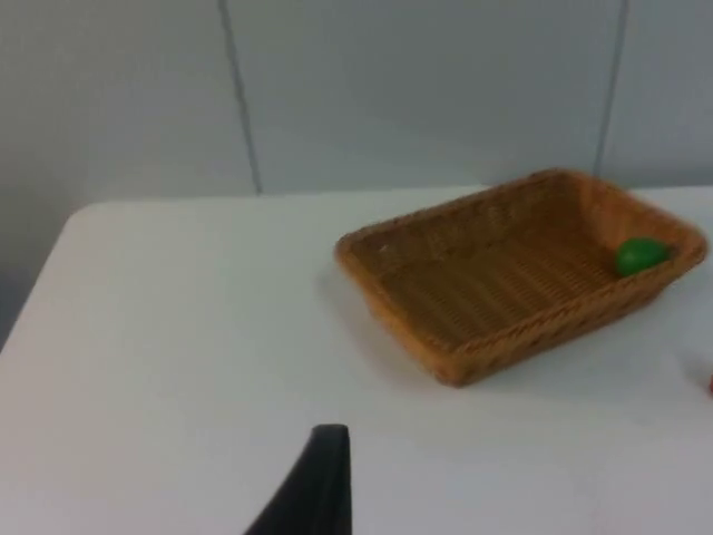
Q1. Tell me the distance between the camera and the surface at x=684, y=237.
A1. 0.641 metres.

Q2. Tell me the distance between the camera and the surface at x=646, y=487.
A2. 0.496 metres.

Q3. Tell me the distance between the camera and the surface at x=100, y=443.
A3. 0.537 metres.

